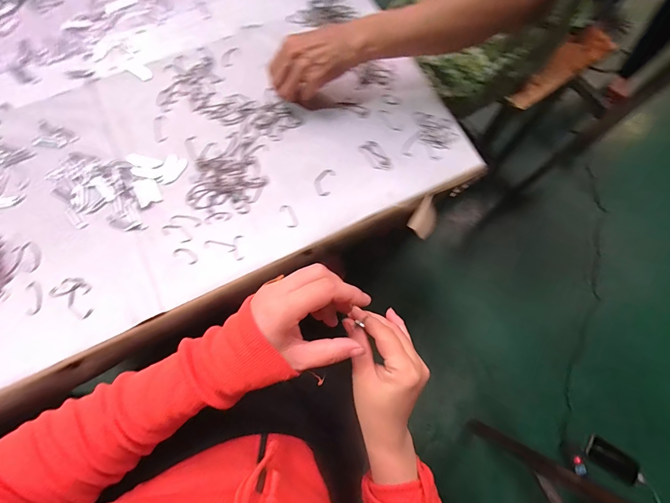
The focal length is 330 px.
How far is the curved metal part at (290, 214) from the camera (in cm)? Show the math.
Opposite edges: (284, 204), (294, 227)
Actual span ≈ 3.4 cm
Apparent span = √((294 - 284)² + (227 - 204)²) = 25 px
Depth = focal length · actual span / apparent span = 330 · 3.4 / 25 = 44.9 cm
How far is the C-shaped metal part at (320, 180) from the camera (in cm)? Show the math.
Opposite edges: (327, 169), (320, 196)
Actual span ≈ 3.9 cm
Apparent span = √((327 - 320)² + (196 - 169)²) = 28 px
Depth = focal length · actual span / apparent span = 330 · 3.9 / 28 = 46.0 cm
